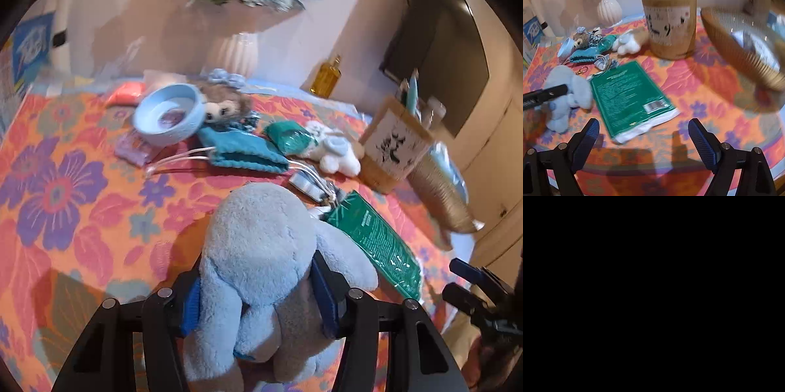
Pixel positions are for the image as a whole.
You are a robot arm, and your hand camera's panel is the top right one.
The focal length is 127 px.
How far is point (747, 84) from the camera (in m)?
0.164
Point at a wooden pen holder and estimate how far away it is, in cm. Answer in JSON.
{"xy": [670, 23], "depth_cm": 17.9}
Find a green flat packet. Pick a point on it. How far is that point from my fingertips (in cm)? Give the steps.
Where the fingertips would meet: at (643, 120), depth ≈ 12.9 cm
Green flat packet: at (629, 96), depth ≈ 18.2 cm
Ahead = object depth − fingertip depth = 18.2 − 12.9 = 5.3 cm
Right of the fingertips ≈ -2.0 cm
Down from the fingertips ≈ -2.1 cm
Distance = √(ahead² + right² + down²) = √(5.3² + (-2.0)² + (-2.1)²) = 6.0 cm
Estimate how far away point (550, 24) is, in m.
0.486
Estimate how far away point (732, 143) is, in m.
0.119
